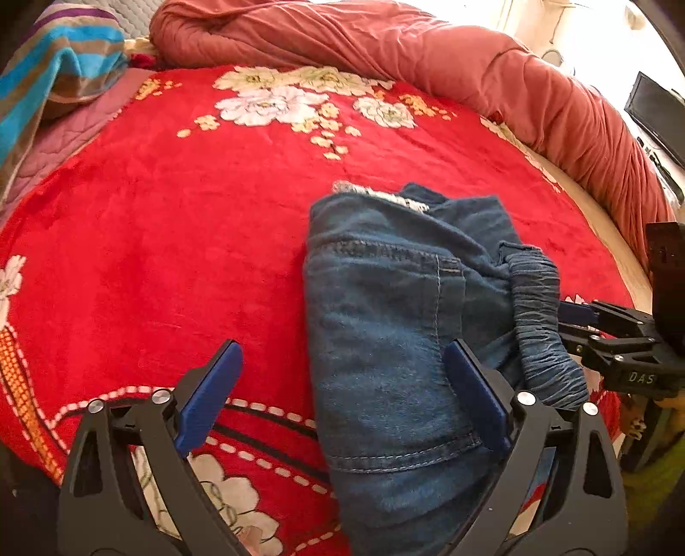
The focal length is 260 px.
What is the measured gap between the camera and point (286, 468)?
93 millimetres

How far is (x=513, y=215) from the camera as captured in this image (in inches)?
10.44

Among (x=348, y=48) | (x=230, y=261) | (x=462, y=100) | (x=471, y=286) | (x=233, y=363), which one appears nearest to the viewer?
(x=233, y=363)

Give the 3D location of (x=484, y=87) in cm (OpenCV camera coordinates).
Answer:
(34.8, -45.7, 45.6)

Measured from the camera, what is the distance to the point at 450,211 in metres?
0.182

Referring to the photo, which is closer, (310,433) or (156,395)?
(156,395)

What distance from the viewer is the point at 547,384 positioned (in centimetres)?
9.6

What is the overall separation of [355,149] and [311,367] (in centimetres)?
23.8

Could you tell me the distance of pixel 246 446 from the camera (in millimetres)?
95

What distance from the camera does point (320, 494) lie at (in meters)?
0.088

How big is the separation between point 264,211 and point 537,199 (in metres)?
0.383

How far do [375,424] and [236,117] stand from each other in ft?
1.138

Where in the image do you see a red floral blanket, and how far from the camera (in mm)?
[193,223], 167 mm

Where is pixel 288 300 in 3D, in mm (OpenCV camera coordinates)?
(-30, 15, 145)

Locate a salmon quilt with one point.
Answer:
(428,47)

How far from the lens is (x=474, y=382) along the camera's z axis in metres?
0.081

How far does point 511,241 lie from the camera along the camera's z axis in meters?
0.184

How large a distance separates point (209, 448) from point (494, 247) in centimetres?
22.1

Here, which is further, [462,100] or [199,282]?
[462,100]
